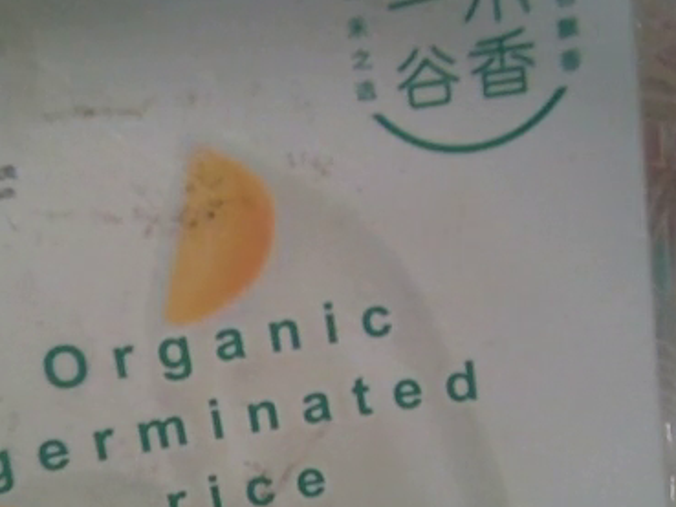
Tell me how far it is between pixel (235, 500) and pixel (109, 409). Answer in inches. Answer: 0.6 in
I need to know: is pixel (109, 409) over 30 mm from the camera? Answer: yes
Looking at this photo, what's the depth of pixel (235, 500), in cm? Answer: 6.4 cm
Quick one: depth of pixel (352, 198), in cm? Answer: 6.6 cm
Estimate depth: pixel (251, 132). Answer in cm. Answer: 6.5 cm
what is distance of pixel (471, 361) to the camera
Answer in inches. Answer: 2.7 in
